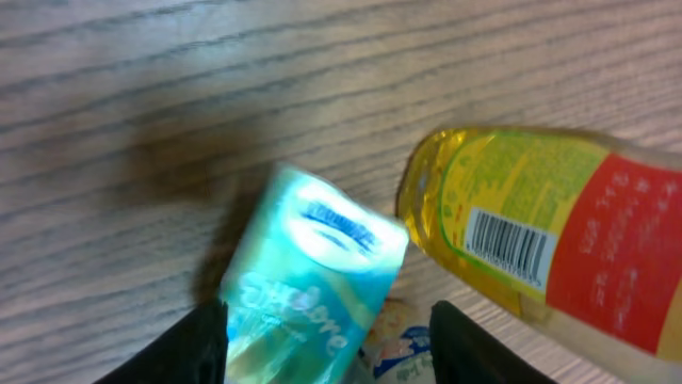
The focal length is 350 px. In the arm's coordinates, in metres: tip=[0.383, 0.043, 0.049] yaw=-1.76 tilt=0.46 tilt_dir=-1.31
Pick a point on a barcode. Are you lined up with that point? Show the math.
Barcode: pixel (507, 243)
Spot straight below the gripper: (308, 278)
Gap right in the image ≈ 0.053 m
Gap up in the image ≈ 0.016 m
Image right, in the arm's axes = (cos(yaw), sin(yaw)) = (cos(-1.76), sin(-1.76)) = (-0.188, -0.982)
Image up, in the arm's axes = (-sin(yaw), cos(yaw)) = (0.982, -0.188)
Move = gap right × image right + gap up × image up = 0.053 × (-0.188, -0.982) + 0.016 × (0.982, -0.188) = (0.006, -0.055) m
Target = tip + move = (0.383, 0.043) + (0.006, -0.055) = (0.389, -0.012) m
Length of the move = √(0.006² + (-0.055)²) = 0.055 m
Lined up (within 0.02 m)? 0.055 ≥ 0.02, so no
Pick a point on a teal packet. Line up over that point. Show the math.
Teal packet: pixel (311, 275)
Spot straight below the gripper: (308, 278)
Gap right in the image ≈ 0.002 m
Gap up in the image ≈ 0.000 m
Image right, in the arm's axes = (cos(yaw), sin(yaw)) = (cos(-1.76), sin(-1.76)) = (-0.188, -0.982)
Image up, in the arm's axes = (-sin(yaw), cos(yaw)) = (0.982, -0.188)
Move = gap right × image right + gap up × image up = 0.002 × (-0.188, -0.982) + 0.000 × (0.982, -0.188) = (0.000, -0.002) m
Target = tip + move = (0.383, 0.043) + (0.000, -0.002) = (0.383, 0.041) m
Length of the move = √(0.000² + (-0.002)²) = 0.002 m
Lined up before moving (within 0.02 m)? 0.002 < 0.02, so yes
